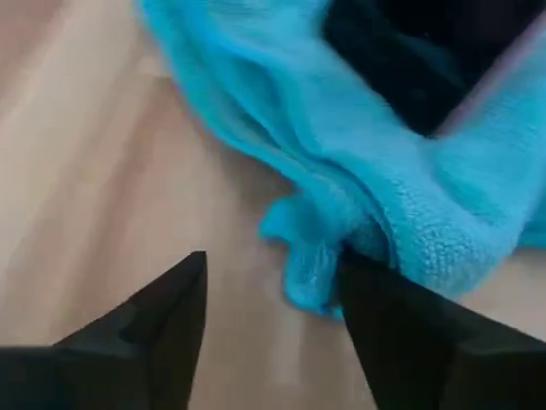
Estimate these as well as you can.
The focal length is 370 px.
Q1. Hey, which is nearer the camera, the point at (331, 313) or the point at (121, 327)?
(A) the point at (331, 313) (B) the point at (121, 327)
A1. B

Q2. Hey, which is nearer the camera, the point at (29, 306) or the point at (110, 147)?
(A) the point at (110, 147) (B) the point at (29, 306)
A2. B

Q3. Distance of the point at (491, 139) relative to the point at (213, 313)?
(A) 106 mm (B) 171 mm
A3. A

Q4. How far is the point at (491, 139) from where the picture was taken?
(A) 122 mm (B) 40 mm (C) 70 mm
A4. A

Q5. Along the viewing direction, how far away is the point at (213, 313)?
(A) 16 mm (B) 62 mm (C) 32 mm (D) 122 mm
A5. D

